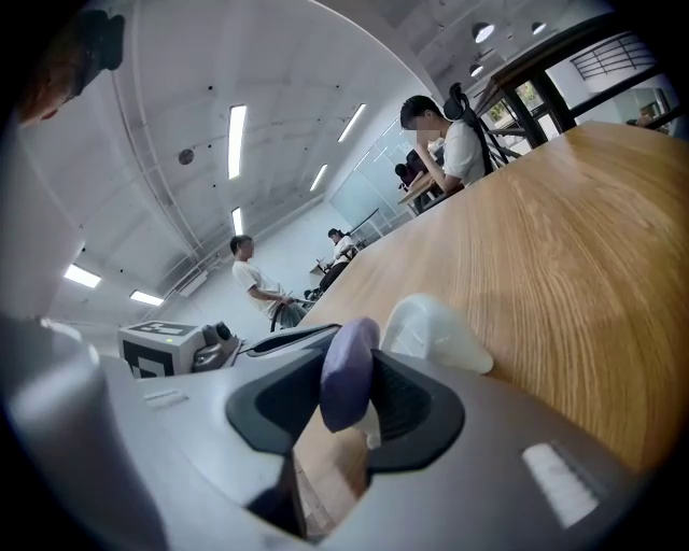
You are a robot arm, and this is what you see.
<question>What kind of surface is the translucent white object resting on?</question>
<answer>A wood-grain tabletop</answer>
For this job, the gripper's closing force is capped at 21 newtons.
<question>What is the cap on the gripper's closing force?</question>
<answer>21 newtons</answer>
<question>Is the spot at (273, 340) nearer to the point the photo was taken from than the point at pixel (435, 334)? Write 1 for yes and 0 for no.</question>
<answer>0</answer>
<question>How far does the camera sit from the spot at (332, 171)? Tell me briefly.</question>
<answer>Roughly 5.58 meters from the viewpoint.</answer>
<question>From this vantage point, how far off is the spot at (234, 301)? Answer in a sentence.</question>
<answer>I'd say 4.18 meters.</answer>
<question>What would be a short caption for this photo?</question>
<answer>Gripper holding a purple object</answer>
<question>Which object, the spot at (417, 177) or the point at pixel (347, 372), has more distance to the camera? Tell me briefly.</question>
<answer>Farther: the spot at (417, 177)</answer>
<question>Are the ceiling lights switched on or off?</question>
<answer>On</answer>
